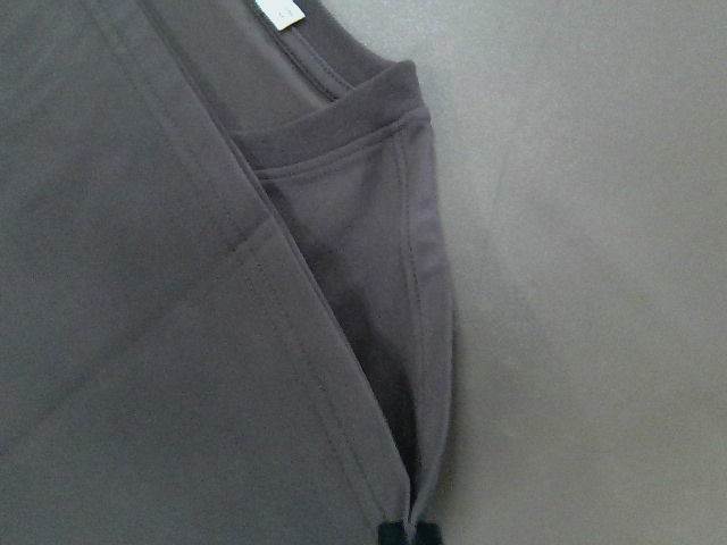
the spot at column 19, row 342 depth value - 21.3 cm
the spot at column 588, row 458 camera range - 17.3 cm
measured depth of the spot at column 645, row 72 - 18.3 cm
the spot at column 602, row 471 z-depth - 17.2 cm
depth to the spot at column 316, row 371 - 19.0 cm
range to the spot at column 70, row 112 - 22.1 cm
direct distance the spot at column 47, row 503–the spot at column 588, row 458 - 20.2 cm
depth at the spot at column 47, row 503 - 20.3 cm
